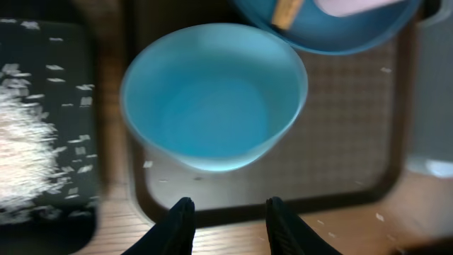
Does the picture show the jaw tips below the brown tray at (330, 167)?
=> yes
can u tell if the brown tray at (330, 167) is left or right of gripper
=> right
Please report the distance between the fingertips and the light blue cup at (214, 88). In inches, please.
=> 4.6 inches
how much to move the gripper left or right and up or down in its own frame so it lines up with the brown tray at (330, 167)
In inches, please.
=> 4.5 inches to the right, then 3.1 inches down
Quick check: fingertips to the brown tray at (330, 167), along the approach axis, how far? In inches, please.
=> 5.5 inches
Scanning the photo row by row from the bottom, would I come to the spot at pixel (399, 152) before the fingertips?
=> no
